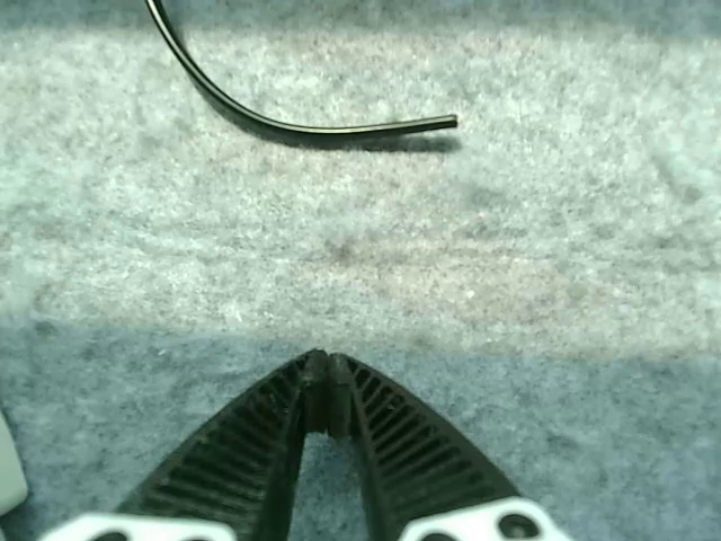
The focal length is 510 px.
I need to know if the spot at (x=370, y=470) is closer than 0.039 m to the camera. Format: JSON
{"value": false}
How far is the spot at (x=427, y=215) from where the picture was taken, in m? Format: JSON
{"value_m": 0.14}
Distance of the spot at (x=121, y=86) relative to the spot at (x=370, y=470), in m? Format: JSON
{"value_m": 0.14}
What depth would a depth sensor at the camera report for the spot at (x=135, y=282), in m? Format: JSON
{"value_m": 0.15}
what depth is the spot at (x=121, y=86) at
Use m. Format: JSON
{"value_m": 0.16}
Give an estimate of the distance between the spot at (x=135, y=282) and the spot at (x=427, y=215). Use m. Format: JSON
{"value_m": 0.09}
